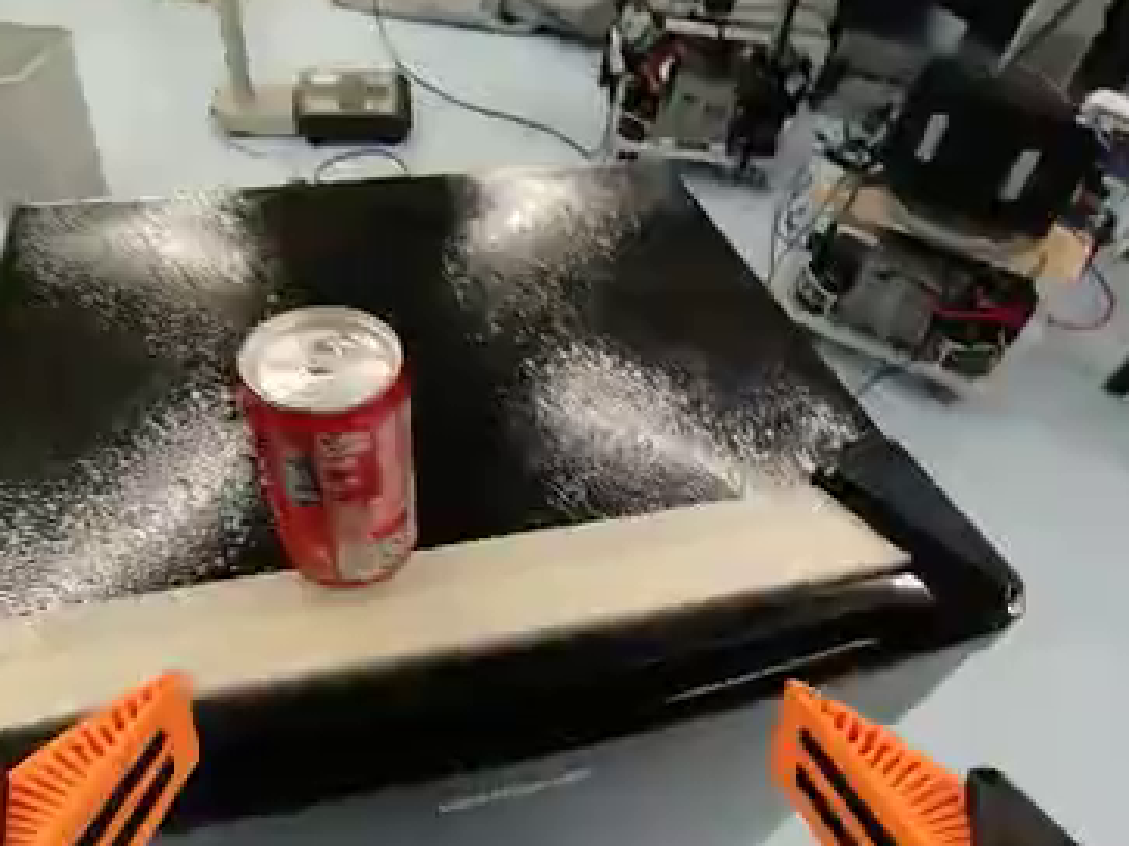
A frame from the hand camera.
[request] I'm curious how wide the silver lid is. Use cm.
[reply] about 6 centimeters
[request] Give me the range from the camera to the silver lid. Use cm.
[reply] about 26 centimeters
